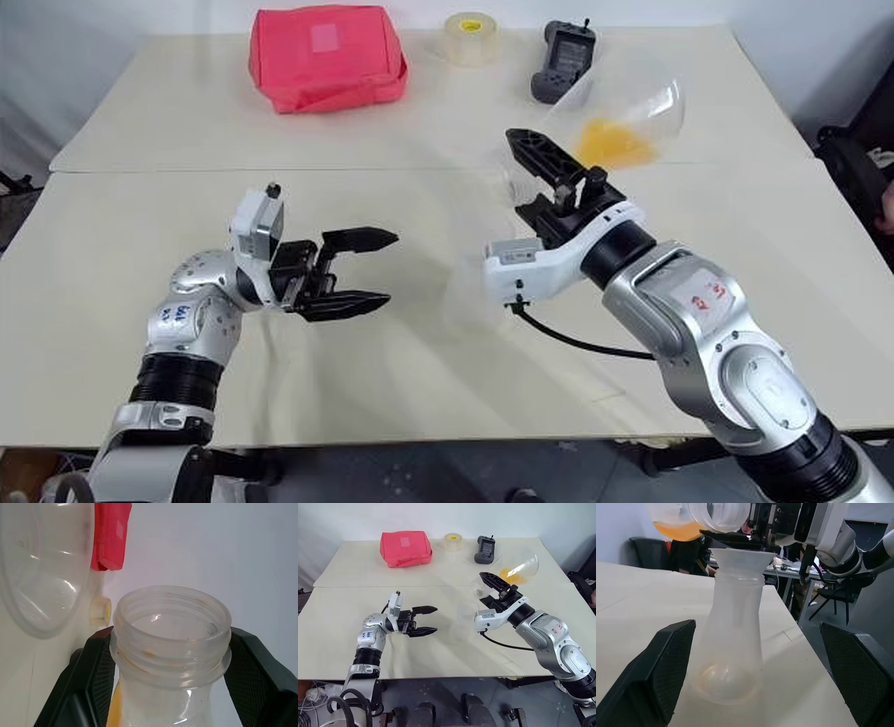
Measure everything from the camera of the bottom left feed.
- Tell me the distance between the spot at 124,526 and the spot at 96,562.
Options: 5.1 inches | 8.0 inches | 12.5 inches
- 8.0 inches
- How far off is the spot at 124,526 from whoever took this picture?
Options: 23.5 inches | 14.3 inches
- 23.5 inches
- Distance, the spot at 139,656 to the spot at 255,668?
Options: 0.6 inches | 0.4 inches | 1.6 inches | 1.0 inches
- 1.6 inches
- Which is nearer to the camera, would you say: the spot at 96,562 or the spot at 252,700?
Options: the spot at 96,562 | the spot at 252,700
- the spot at 252,700
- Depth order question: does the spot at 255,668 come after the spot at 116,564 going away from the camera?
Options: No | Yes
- No
